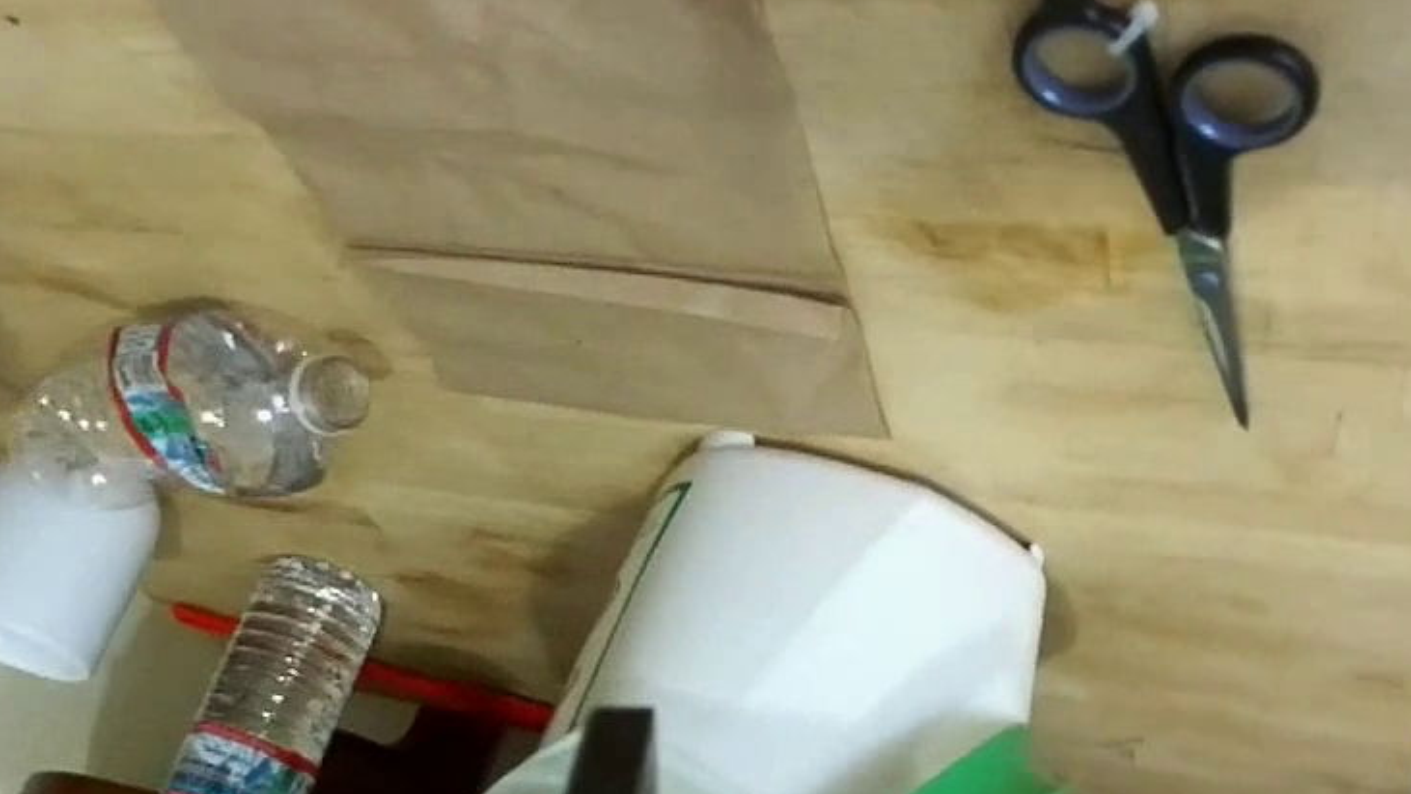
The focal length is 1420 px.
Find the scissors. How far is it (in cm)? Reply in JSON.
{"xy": [1240, 97], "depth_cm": 29.6}
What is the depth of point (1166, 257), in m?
0.351
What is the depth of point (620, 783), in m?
0.137
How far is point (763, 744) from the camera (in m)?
0.420
